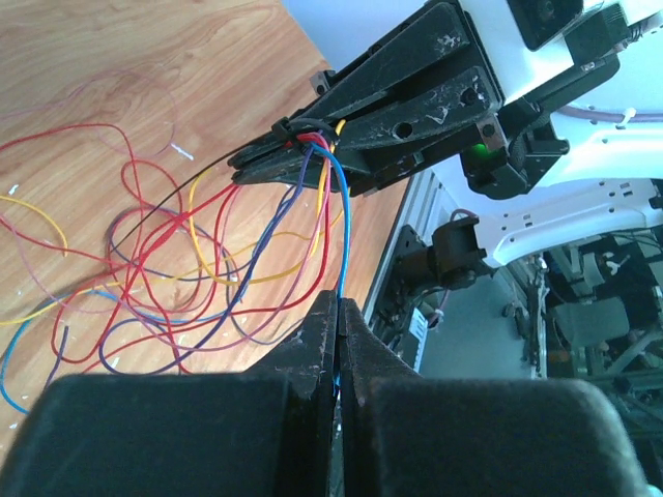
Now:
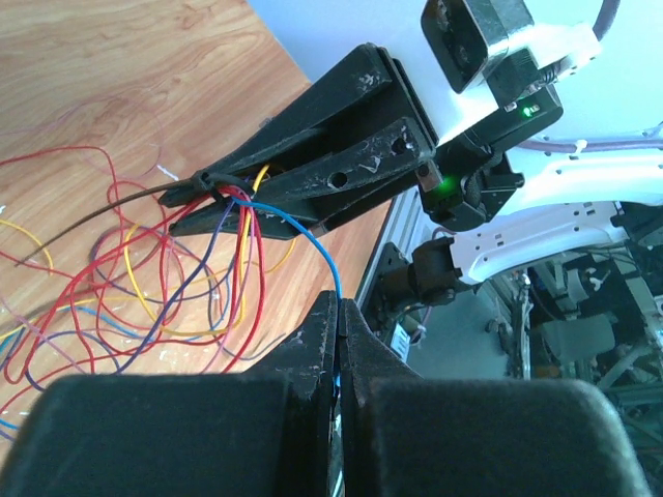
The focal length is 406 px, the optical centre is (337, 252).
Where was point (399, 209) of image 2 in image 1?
[416, 191]
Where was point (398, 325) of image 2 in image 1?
[416, 309]
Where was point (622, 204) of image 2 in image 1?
[659, 182]
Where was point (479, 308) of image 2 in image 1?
[495, 292]
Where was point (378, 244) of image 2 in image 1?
[395, 227]
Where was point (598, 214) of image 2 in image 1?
[635, 195]
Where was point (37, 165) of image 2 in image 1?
[49, 142]
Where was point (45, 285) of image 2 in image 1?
[60, 267]
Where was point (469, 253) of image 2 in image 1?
[495, 233]
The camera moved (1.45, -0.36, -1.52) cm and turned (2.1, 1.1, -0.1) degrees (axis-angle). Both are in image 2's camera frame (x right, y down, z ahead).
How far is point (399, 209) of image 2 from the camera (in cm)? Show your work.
Same point in image 1: (416, 191)
Lens distortion: small
Without the rotation = (416, 191) rotated by (-2.1, -1.1, 0.1) degrees = (408, 206)
Parallax in x = 408 − 399 = 9 px, too small to triangulate
Depth ≈ 80.4 cm
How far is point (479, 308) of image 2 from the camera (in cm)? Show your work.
Same point in image 1: (495, 292)
Lens distortion: small
Without the rotation = (495, 292) rotated by (-2.1, -1.1, 0.1) degrees = (487, 307)
Parallax in x = 487 − 479 = 8 px, too small to triangulate
Depth ≈ 92.7 cm
